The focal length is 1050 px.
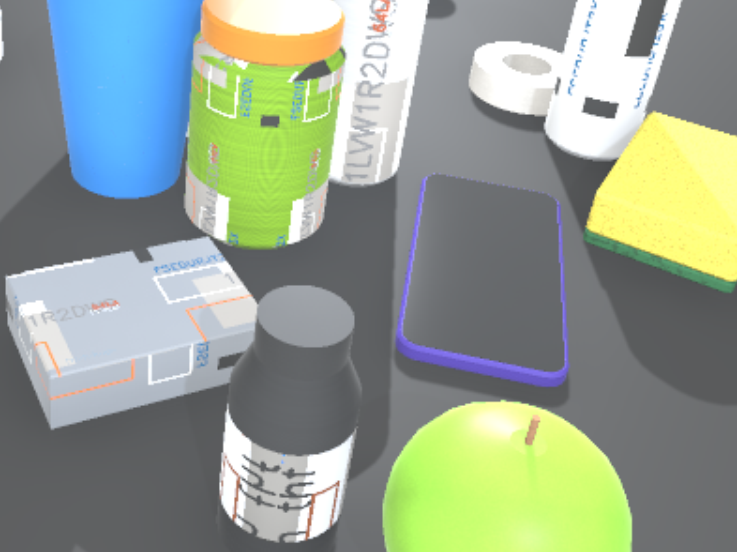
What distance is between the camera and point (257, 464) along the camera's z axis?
330 mm

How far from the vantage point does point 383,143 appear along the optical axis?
549 mm

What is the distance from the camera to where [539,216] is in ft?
1.805

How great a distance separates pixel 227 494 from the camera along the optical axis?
0.350m

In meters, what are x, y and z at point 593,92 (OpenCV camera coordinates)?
(0.125, -0.103, 0.599)

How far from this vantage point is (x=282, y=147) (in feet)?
1.529

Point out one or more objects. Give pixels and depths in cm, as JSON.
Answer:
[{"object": "can", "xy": [377, 38], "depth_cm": 50.9}, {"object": "jar", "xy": [263, 113], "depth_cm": 45.4}]

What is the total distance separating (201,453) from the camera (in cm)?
39.4

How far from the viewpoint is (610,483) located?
1.076 ft

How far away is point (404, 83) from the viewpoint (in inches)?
21.02
